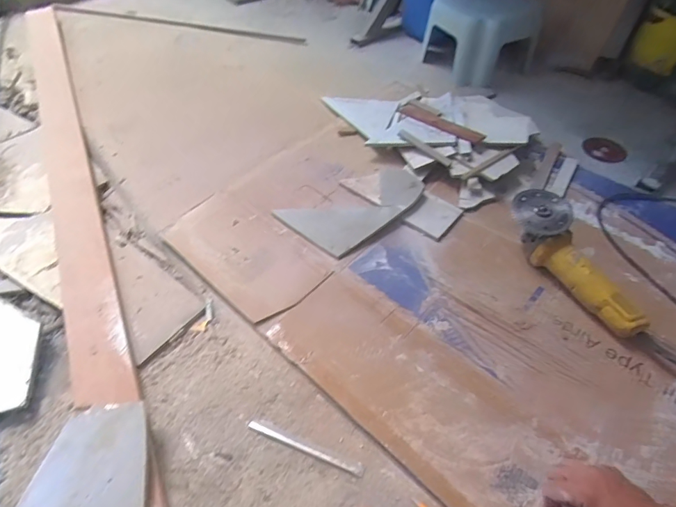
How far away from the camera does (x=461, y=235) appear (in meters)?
0.830

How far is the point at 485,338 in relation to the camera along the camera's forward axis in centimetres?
69.0

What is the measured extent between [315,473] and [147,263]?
19.55 inches

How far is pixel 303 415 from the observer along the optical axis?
635mm

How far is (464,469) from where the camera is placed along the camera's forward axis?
569mm

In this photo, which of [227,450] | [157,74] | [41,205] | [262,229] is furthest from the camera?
[157,74]

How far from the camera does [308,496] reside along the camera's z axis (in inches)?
22.37

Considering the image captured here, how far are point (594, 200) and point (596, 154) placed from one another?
0.631 feet

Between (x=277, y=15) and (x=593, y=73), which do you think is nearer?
(x=593, y=73)

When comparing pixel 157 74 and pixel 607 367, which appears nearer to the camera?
pixel 607 367

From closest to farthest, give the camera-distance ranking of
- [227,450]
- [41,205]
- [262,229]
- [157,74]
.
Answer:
[227,450] → [262,229] → [41,205] → [157,74]

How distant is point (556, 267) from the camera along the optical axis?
731 millimetres

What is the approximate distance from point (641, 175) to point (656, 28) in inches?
18.55

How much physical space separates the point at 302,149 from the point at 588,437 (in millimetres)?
751

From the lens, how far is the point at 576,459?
57.5 centimetres

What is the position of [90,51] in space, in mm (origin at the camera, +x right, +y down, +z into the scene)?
(-748, -609, 1272)

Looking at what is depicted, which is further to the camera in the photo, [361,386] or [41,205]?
[41,205]

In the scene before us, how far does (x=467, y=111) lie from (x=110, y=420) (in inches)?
38.26

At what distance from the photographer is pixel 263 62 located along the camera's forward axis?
3.950ft

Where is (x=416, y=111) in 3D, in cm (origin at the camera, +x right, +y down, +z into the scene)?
(18.8, -33.8, 100.3)

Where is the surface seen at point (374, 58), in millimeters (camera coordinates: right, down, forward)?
(114, -605, 1312)

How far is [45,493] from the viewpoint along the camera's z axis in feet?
1.791

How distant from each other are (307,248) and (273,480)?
391 mm
